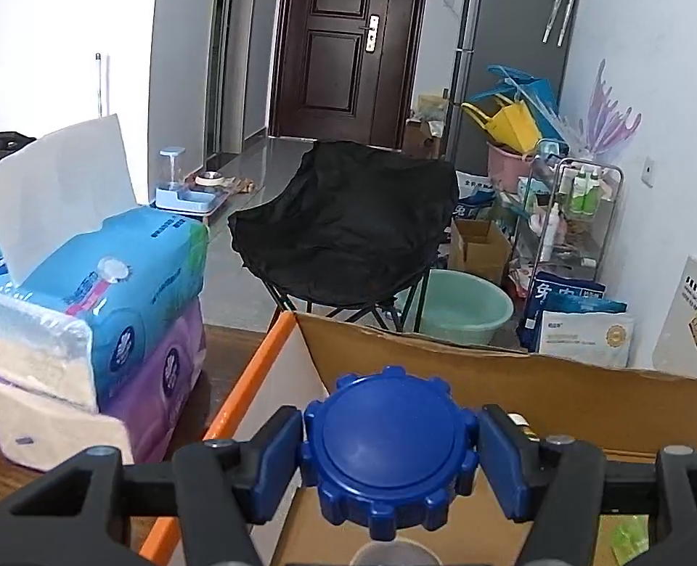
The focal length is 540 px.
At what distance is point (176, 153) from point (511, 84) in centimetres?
164.2

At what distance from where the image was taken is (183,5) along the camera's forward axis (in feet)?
8.07

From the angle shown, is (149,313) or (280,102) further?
(280,102)

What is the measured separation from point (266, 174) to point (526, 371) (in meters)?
3.29

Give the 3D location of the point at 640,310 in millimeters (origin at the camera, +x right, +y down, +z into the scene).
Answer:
(875, 82, 1470)

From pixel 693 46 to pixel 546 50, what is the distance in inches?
52.61

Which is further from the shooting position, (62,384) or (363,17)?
(363,17)

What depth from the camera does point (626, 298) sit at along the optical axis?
1585 millimetres

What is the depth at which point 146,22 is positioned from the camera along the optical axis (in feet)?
7.08

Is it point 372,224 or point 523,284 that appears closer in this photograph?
point 372,224

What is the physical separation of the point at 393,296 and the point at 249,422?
40.96 inches

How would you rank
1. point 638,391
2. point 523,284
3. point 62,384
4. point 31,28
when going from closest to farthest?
1. point 62,384
2. point 638,391
3. point 523,284
4. point 31,28

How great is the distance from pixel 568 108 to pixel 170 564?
267.1 cm

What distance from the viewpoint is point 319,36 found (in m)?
4.14

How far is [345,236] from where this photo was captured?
152.6 cm

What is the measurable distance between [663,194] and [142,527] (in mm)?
1591

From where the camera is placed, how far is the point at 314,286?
1.33 metres

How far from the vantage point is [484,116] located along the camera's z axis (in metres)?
2.39

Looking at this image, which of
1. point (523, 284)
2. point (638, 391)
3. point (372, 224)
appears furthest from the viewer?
point (523, 284)

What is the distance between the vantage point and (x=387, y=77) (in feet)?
13.86

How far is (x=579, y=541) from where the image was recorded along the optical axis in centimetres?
6.4

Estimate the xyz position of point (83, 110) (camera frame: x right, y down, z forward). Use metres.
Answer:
(-1.313, -0.836, 2.347)

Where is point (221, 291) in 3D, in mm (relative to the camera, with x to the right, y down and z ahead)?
(-486, 31, 2047)
